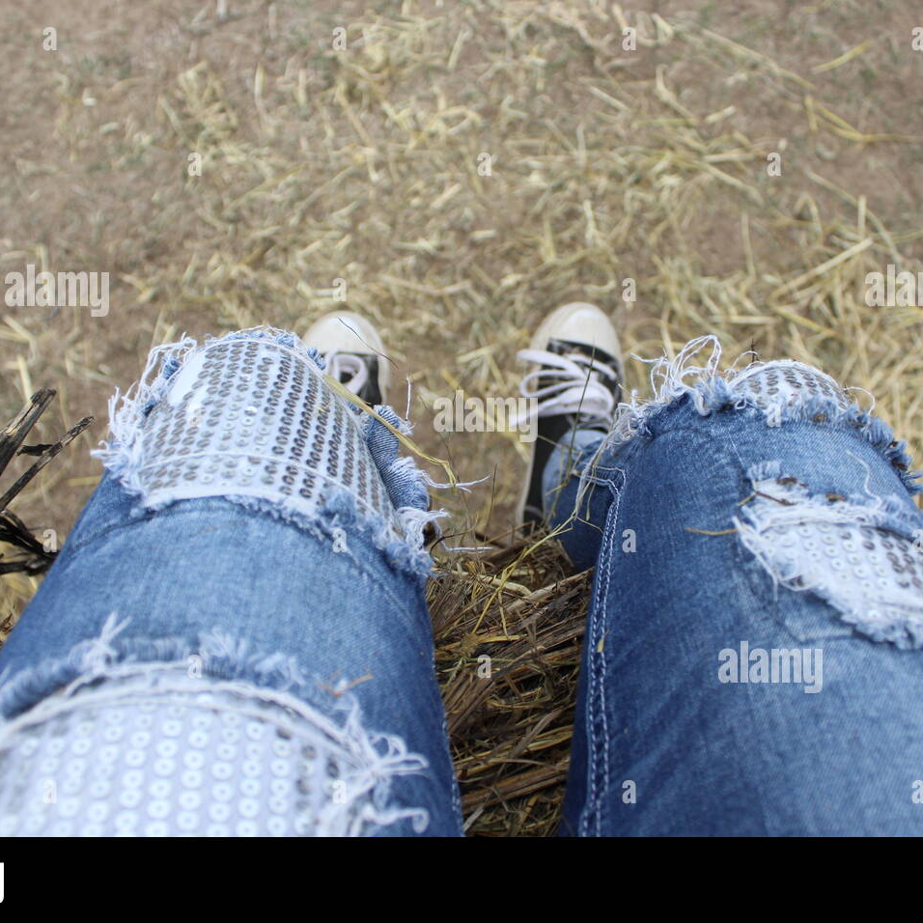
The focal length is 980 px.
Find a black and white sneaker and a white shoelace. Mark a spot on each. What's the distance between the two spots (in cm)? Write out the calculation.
Black and white sneaker: at (569, 387), depth ≈ 88.6 cm
White shoelace: at (569, 384), depth ≈ 88.0 cm
Difference across the image ≈ 0.2 cm
Depth difference = 88.6 − 88.0 = 0.6 cm
Total distance = √(difference across the image² + depth difference²) = √(0.2² + 0.6²) = 0.6 cm
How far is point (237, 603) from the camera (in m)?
0.453
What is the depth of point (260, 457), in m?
0.506
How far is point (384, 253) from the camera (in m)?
0.955
